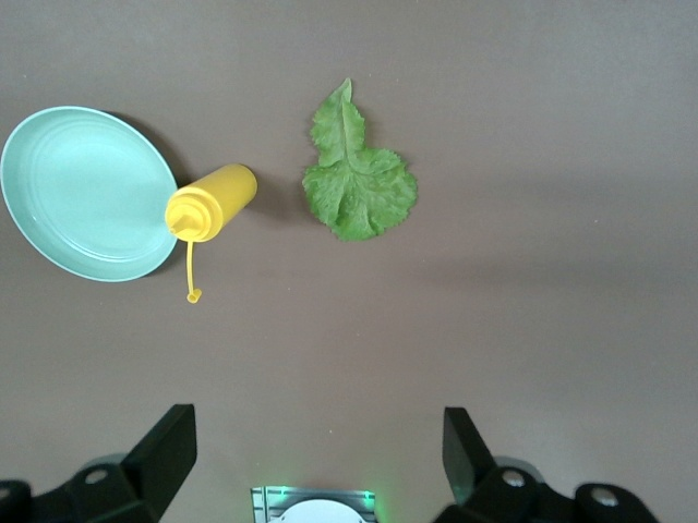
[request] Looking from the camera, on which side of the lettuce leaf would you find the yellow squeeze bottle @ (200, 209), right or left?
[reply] left
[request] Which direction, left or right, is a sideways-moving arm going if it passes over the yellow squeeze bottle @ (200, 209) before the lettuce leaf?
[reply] right
